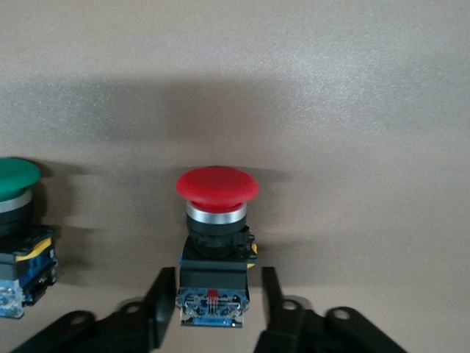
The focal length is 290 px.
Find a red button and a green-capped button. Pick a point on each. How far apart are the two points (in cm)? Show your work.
Red button: pixel (216, 189), depth ≈ 12.9 cm
Green-capped button: pixel (18, 173), depth ≈ 14.0 cm
Offset in the image plane ≈ 9.9 cm
Depth offset = 14.0 − 12.9 = 1.1 cm
Total distance = √(offset in the image plane² + depth offset²) = √(9.9² + 1.1²) = 10.0 cm
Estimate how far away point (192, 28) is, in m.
0.13
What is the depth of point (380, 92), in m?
0.14
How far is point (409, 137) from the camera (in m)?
0.15
